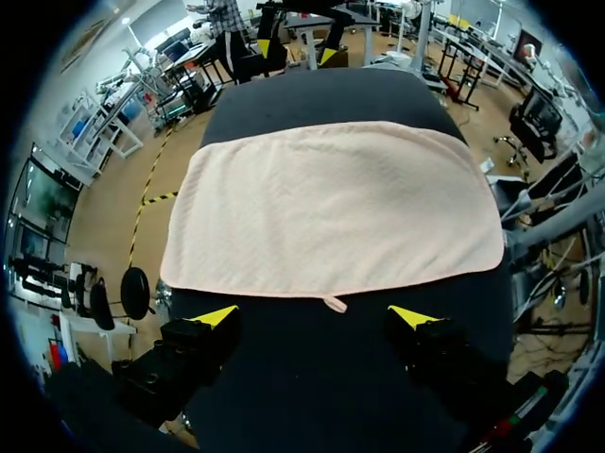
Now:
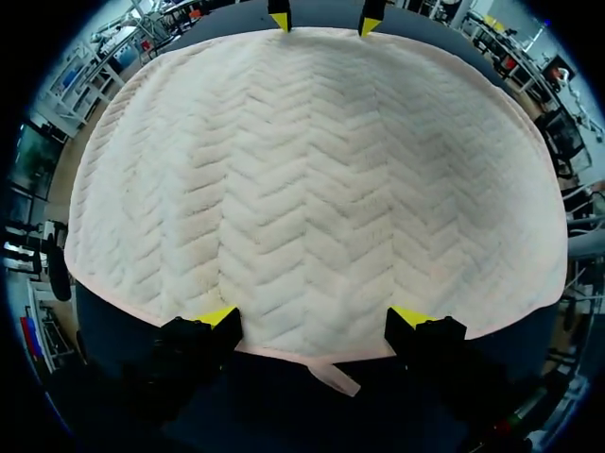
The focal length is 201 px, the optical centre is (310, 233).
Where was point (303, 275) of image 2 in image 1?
[317, 261]
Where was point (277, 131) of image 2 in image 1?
[300, 209]
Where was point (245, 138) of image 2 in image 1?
[288, 213]
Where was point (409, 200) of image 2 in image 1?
[354, 229]
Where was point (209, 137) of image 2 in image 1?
[271, 213]
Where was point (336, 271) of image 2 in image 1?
[328, 258]
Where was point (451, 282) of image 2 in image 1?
[379, 259]
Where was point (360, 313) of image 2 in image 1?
[340, 273]
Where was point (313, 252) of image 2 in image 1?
[319, 253]
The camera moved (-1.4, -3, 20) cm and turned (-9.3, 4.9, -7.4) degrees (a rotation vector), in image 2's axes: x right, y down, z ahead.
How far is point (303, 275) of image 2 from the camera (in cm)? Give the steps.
Match in image 1: (317, 261)
Lens distortion: small
With the camera's turn undone = (317, 261) rotated by (9.3, -4.9, 7.4) degrees = (298, 228)
Parallax in y = 228 - 275 = -47 px
Pixels from centre = 228 - 233 = -5 px
Depth = (focal length × move down - pixels from centre × move ahead) / parallax = (201 × (-3) - (-5) × 20) / (-47) = (-603 - (-100)) / (-47) = -503 / (-47) = 10.7 cm
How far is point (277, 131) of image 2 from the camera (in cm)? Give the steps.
Match in image 1: (300, 209)
Lens distortion: too large to triangulate
Estimated depth ≈ 11.7 cm
